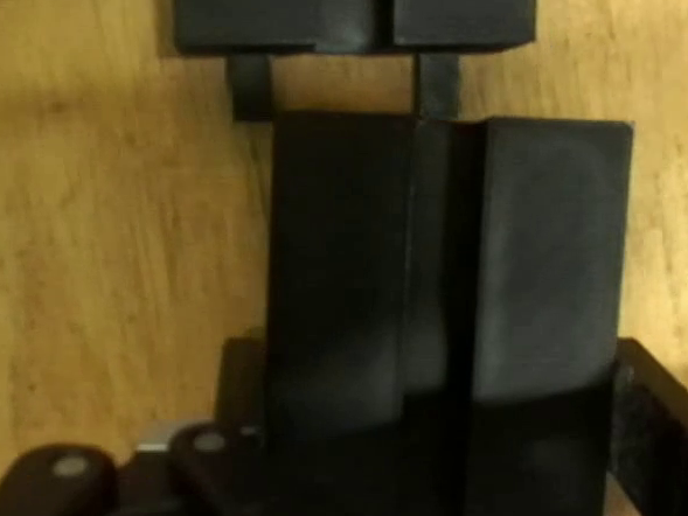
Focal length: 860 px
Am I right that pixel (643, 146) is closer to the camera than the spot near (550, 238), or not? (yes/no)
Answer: No.
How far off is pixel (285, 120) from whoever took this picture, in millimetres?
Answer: Approx. 139 mm.
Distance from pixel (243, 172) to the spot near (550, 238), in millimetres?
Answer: Approx. 58 mm.
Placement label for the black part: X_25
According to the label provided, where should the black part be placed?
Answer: X_25
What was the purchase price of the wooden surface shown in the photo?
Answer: The photo cannot show its price.
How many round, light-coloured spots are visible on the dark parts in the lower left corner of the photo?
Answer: There are two round, light-coloured spots.
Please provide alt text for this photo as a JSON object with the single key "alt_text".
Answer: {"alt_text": "Close view of black, blocky parts above a light brown wooden surface."}
